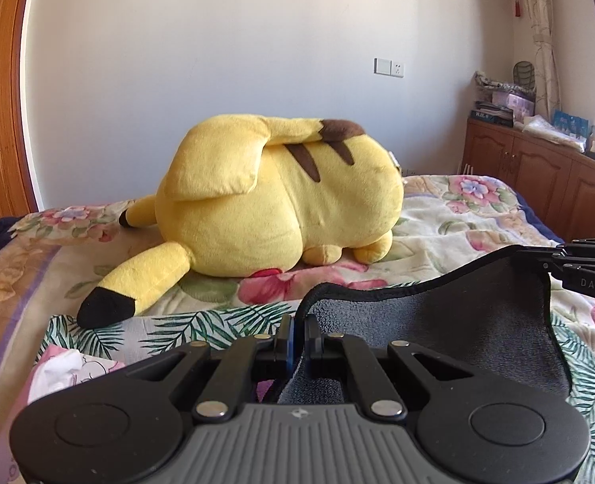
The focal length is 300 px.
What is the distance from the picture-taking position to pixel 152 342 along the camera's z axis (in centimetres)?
27.2

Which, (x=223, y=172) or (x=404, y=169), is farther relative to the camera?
(x=404, y=169)

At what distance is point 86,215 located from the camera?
21.96 inches

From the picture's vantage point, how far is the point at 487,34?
121.5 cm

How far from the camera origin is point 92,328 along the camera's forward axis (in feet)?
0.857

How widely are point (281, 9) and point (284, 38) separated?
15.9 centimetres

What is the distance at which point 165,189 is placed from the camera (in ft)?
1.084

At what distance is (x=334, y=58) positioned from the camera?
1.221 m

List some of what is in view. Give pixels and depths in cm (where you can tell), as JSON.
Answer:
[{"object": "large yellow plush toy", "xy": [282, 200], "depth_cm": 40.1}, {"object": "wooden cabinet", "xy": [537, 169], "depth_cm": 105.3}, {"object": "floral bedspread", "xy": [477, 217], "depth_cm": 64.8}, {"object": "black hem", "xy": [433, 283]}, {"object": "leaf-print cloth", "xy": [171, 327], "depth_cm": 29.4}]

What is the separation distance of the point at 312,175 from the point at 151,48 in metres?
1.209

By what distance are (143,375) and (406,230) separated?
566 mm

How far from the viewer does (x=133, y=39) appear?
964 mm

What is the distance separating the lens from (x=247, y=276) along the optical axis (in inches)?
15.90

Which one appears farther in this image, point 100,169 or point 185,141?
point 100,169

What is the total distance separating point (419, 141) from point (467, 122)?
15.46 inches

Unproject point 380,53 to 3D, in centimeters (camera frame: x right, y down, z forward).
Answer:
(41.1, -95.8, 123.7)

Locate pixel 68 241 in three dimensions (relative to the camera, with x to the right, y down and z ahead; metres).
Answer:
(-0.445, -0.006, 0.447)

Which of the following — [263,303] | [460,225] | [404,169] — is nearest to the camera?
[263,303]
